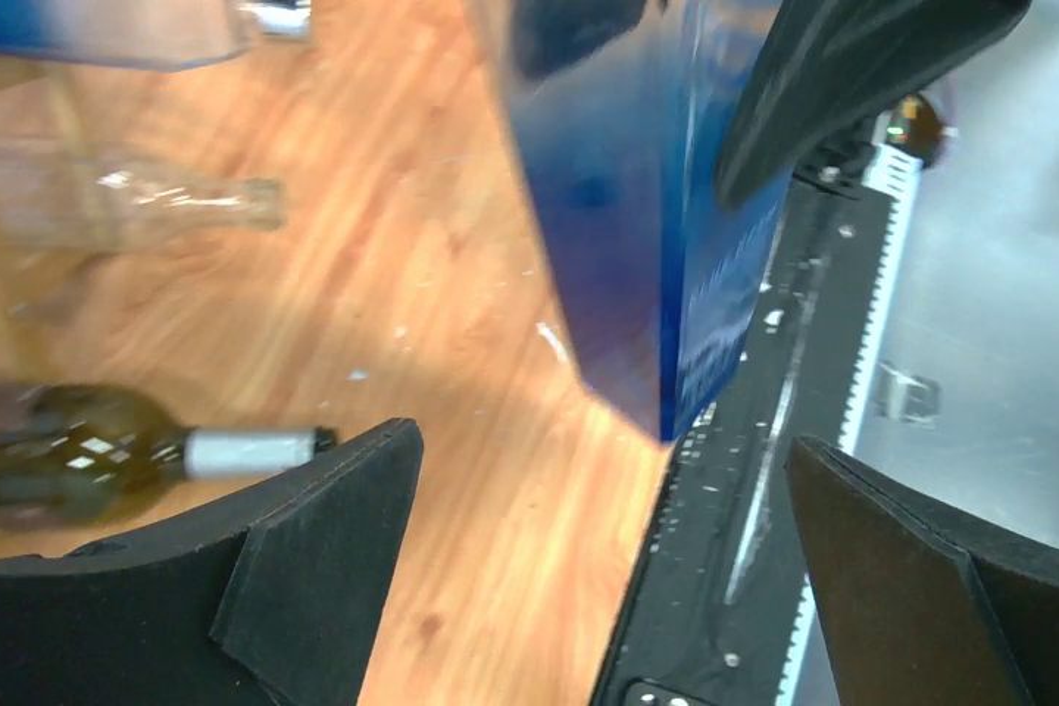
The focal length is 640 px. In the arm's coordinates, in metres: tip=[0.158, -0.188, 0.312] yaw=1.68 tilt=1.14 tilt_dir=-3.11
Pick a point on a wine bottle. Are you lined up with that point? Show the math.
Wine bottle: at (162, 36)
Going straight down, the gripper lands at: (528, 494)
Gap right in the picture ≈ -0.199 m
Gap up in the picture ≈ 0.205 m
Picture right, in the arm's axes = (cos(yaw), sin(yaw)) = (cos(1.68), sin(1.68)) = (-0.109, 0.994)
Picture up, in the arm's axes = (-sin(yaw), cos(yaw)) = (-0.994, -0.109)
Move = gap right × picture right + gap up × picture up = -0.199 × (-0.109, 0.994) + 0.205 × (-0.994, -0.109) = (-0.182, -0.220) m
New position = tip + move = (0.158, -0.188) + (-0.182, -0.220) = (-0.024, -0.408) m
Length of the move = √((-0.182)² + (-0.220)²) = 0.286 m
Lined up (within 0.02 m)? 0.286 ≥ 0.02, so no
